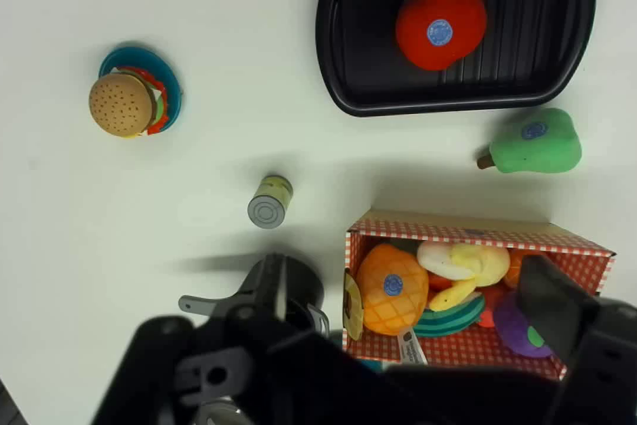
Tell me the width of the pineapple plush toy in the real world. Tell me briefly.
About 77 millimetres, judging by the image.

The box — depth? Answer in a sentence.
I'd say 540 millimetres.

